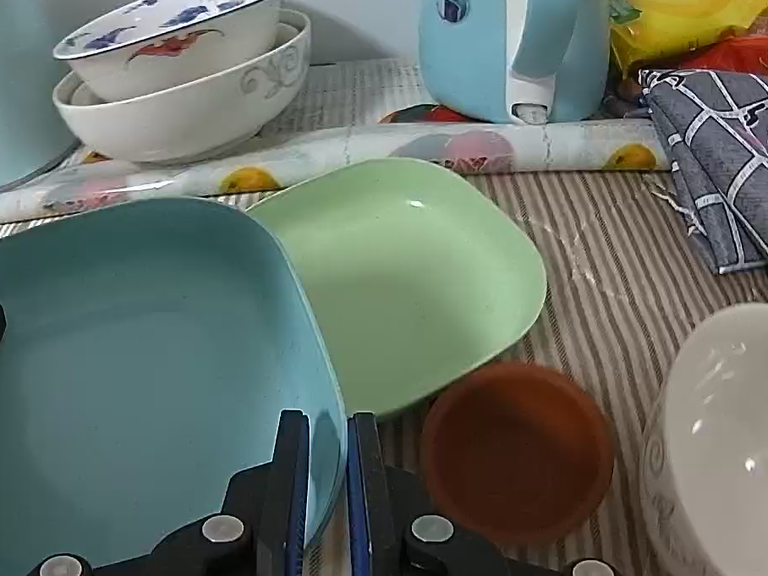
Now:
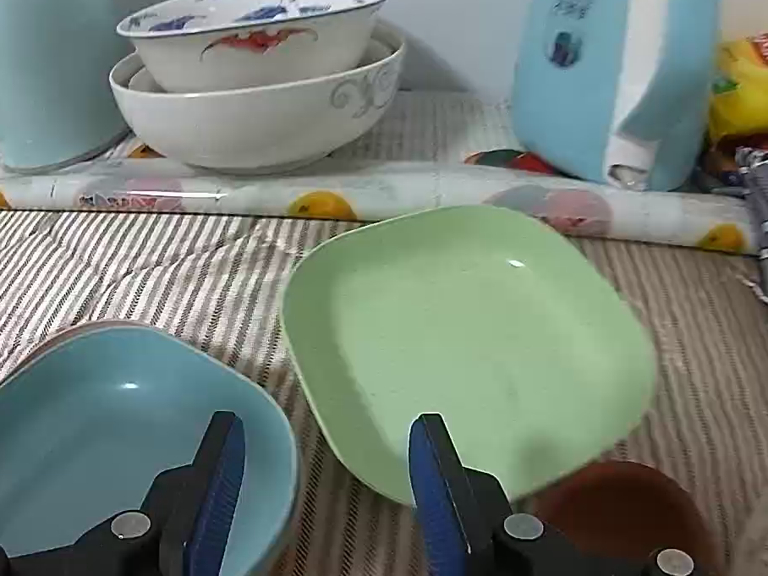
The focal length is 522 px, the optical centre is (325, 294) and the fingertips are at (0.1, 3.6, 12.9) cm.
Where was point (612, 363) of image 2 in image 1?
[512, 280]
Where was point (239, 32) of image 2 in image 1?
[155, 41]
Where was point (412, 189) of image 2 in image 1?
[325, 152]
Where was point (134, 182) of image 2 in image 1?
[87, 184]
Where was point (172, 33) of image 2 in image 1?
[101, 50]
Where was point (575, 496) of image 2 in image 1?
[476, 392]
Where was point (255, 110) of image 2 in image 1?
[179, 106]
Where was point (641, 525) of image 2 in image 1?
[542, 416]
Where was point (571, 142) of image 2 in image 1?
[473, 90]
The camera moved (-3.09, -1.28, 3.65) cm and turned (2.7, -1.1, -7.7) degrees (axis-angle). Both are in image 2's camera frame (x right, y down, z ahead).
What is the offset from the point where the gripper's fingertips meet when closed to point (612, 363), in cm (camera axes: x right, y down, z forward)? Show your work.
Match in image 1: (512, 280)
Lens distortion: too large to triangulate
Depth by eye ≈ 19.9 cm
Right of the camera ≈ 12.4 cm
Down from the camera ≈ 3.0 cm
From the fingertips = (right, down, depth) - fingertips = (12.4, 3.0, 19.9) - (0.1, 3.6, 12.9) = (12.3, -0.6, 7.0) cm
Between the fingers? no
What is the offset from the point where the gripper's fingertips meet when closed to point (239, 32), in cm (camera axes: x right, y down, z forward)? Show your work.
Match in image 1: (155, 41)
Lens distortion: too large to triangulate
Depth by eye ≈ 24.1 cm
Right of the camera ≈ -4.4 cm
Down from the camera ≈ -13.4 cm
From the fingertips = (right, down, depth) - fingertips = (-4.4, -13.4, 24.1) - (0.1, 3.6, 12.9) = (-4.5, -17.0, 11.2) cm
Between the fingers? no
